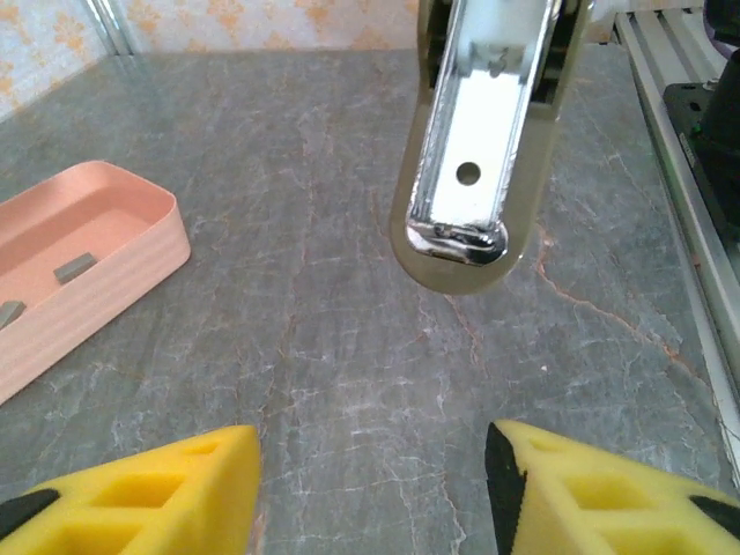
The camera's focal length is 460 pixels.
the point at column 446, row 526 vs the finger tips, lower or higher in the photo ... lower
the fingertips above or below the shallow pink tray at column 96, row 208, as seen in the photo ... below
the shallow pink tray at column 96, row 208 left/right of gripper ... left
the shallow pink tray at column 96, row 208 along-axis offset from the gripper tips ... 28.6cm
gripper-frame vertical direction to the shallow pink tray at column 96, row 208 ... down
